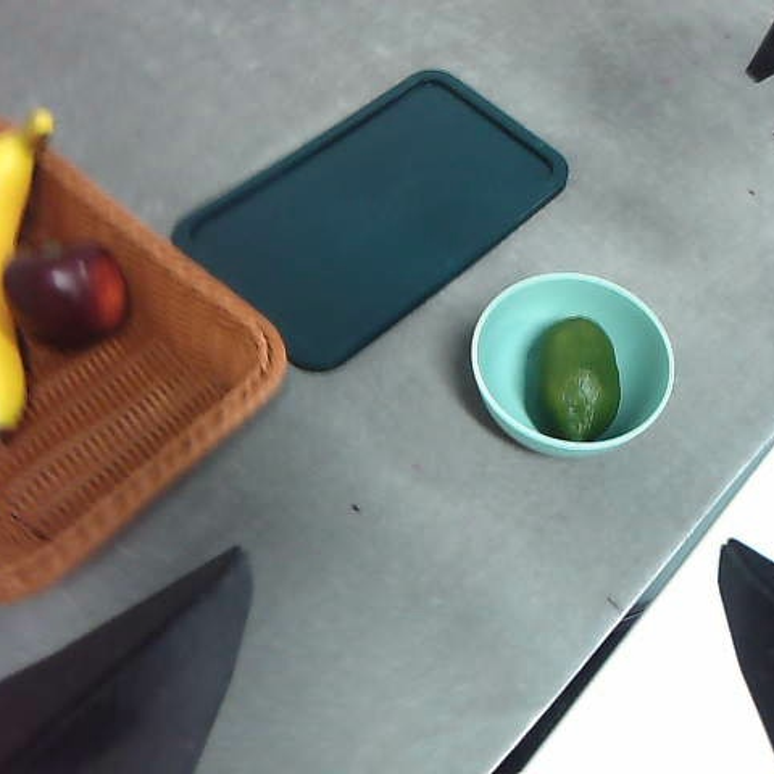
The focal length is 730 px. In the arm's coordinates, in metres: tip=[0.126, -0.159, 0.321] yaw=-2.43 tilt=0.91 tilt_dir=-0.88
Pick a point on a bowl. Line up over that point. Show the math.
Bowl: pixel (513, 332)
Spot straight below the gripper: (471, 750)
Error right in the image ≈ 0.024 m
Error up in the image ≈ 0.237 m
Image right, in the arm's axes = (cos(yaw), sin(yaw)) = (cos(-2.43), sin(-2.43)) = (-0.757, -0.653)
Image up, in the arm's axes = (-sin(yaw), cos(yaw)) = (0.653, -0.757)
Move = error right · image right + error up · image up = 0.024 · (-0.757, -0.653) + 0.237 · (0.653, -0.757) = (0.137, -0.195) m
New position = tip + move = (0.126, -0.159) + (0.137, -0.195) = (0.263, -0.354) m
Length of the move = √(0.137² + (-0.195)²) = 0.238 m
Lined up before moving (within 0.02 m)? 0.238 ≥ 0.02, so no
